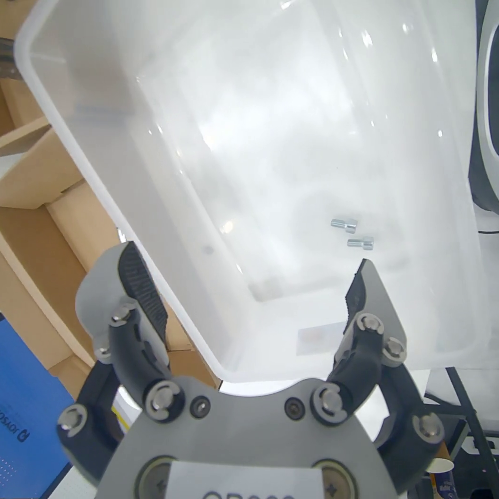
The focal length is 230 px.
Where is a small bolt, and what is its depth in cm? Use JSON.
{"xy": [366, 243], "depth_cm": 19.9}
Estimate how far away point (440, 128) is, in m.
0.148
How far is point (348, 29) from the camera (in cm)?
14.1
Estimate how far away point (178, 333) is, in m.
0.348
